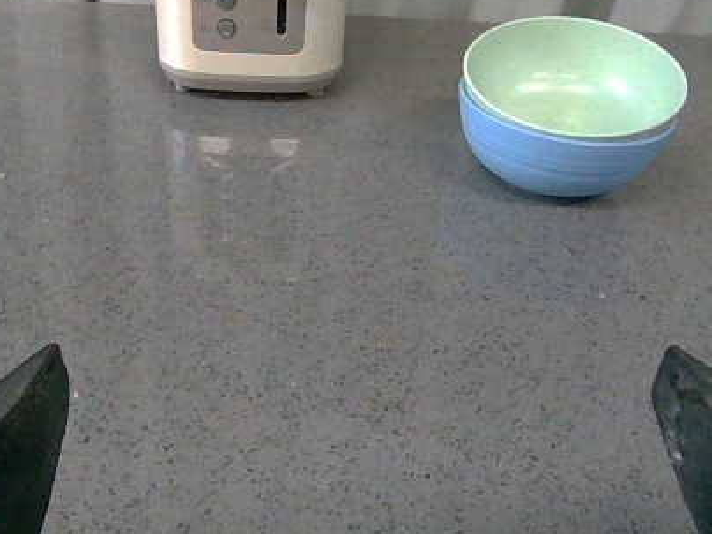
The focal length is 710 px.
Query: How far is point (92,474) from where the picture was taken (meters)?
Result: 0.262
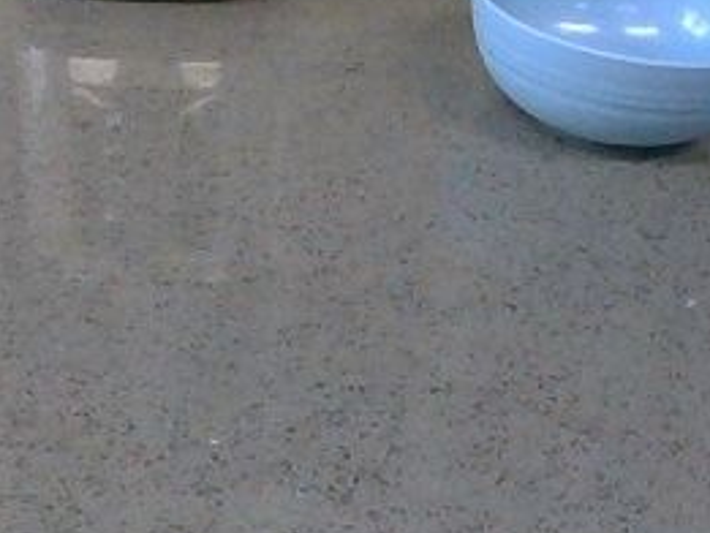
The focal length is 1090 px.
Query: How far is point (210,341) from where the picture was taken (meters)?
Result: 0.343
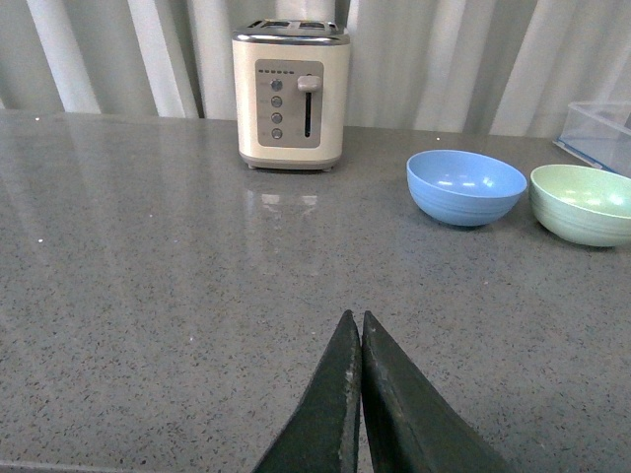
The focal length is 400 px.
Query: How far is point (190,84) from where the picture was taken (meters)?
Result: 0.776
